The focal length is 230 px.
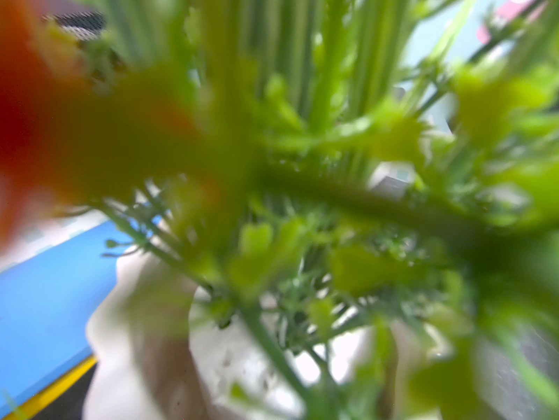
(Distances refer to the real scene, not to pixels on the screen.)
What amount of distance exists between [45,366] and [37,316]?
0.226 feet

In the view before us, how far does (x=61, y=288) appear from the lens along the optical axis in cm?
27.2

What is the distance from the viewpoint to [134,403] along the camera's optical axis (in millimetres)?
65

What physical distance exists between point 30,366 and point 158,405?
0.24 meters

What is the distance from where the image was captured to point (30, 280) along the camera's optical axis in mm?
284

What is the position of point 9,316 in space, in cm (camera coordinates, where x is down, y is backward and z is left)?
(11.2, -24.9, 30.5)

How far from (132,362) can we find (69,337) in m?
0.25

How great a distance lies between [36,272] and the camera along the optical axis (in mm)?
294

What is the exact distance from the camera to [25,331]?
0.23 meters

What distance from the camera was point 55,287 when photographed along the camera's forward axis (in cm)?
27.5

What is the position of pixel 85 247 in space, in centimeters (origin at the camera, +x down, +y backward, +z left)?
(5.1, -32.3, 28.1)

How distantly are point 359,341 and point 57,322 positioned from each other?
31.6 cm

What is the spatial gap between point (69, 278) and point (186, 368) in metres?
0.32

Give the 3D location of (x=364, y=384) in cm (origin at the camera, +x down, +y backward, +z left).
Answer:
(5.5, -8.2, -2.8)

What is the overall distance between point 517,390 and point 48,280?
0.58 metres

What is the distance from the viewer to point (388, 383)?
65 mm

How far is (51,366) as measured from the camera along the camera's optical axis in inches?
8.19

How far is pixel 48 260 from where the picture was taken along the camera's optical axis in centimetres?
30.8
